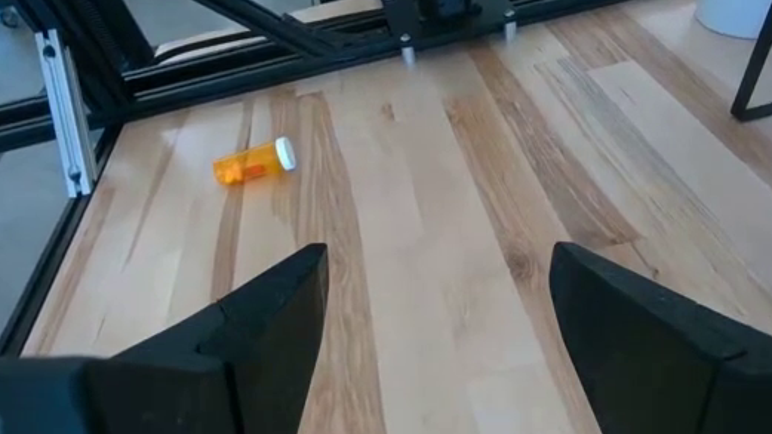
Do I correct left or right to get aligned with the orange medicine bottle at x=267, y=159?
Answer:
left
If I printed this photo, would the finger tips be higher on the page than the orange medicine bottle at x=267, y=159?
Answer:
no
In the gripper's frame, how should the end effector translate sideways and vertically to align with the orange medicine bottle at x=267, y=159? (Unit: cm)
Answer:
11.9 to the left / 6.6 down
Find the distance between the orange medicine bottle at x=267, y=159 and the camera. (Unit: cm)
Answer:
39.6
